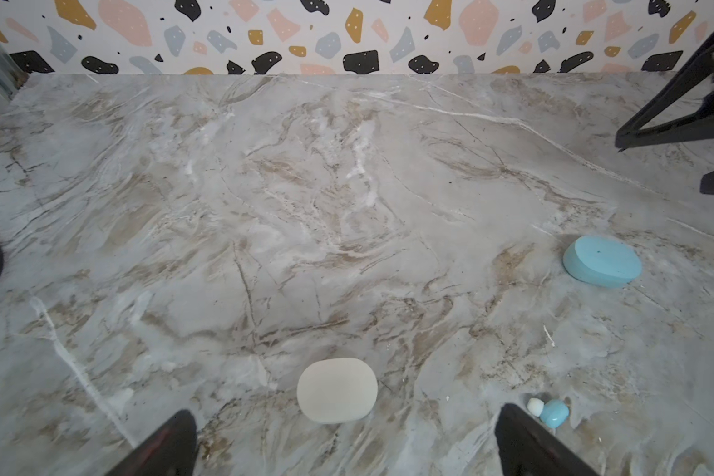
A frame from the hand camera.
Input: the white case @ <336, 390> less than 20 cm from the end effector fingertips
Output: Yes
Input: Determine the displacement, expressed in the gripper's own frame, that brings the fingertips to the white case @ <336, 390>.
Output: Left by 0.7 cm / down by 9.6 cm / forward by 9.1 cm
